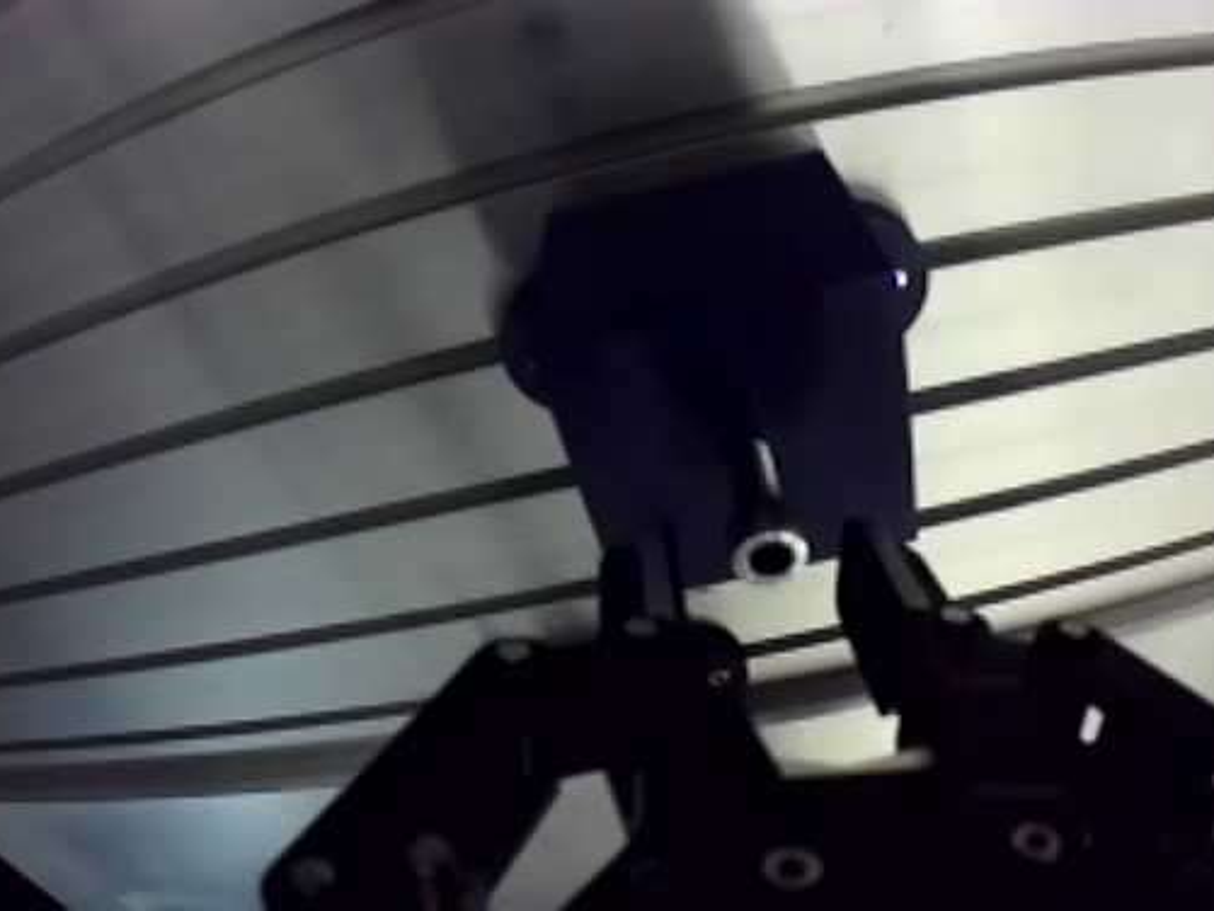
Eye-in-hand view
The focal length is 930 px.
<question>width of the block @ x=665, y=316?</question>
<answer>Probably around 7.5 cm.</answer>
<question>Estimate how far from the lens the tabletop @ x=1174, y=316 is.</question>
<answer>It's about 25.1 cm away.</answer>
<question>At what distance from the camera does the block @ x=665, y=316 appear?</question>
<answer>The block @ x=665, y=316 sits about 18.0 cm away.</answer>
